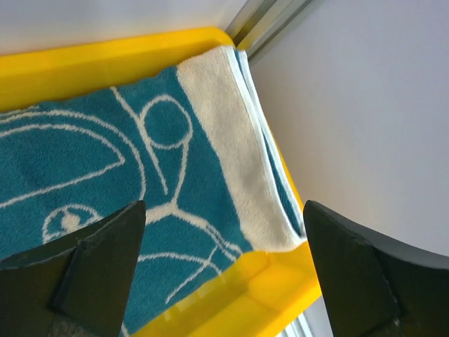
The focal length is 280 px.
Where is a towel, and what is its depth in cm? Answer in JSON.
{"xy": [179, 140], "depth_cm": 23.0}
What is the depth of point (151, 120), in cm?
22.3
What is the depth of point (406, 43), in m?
0.158
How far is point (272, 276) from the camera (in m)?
0.263
